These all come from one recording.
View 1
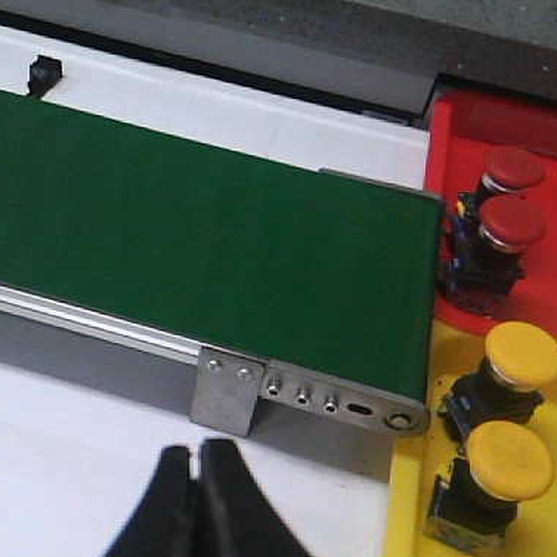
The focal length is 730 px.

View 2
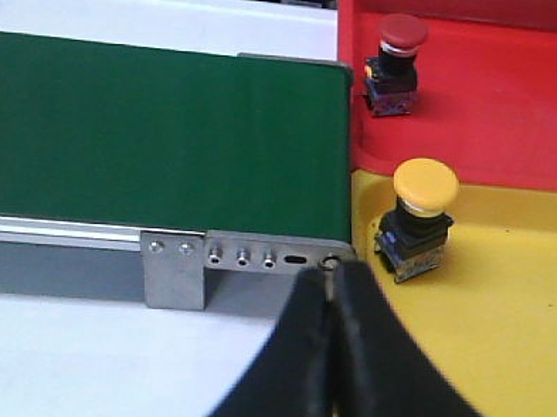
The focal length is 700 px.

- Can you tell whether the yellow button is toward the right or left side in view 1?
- Right
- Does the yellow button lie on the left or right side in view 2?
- Right
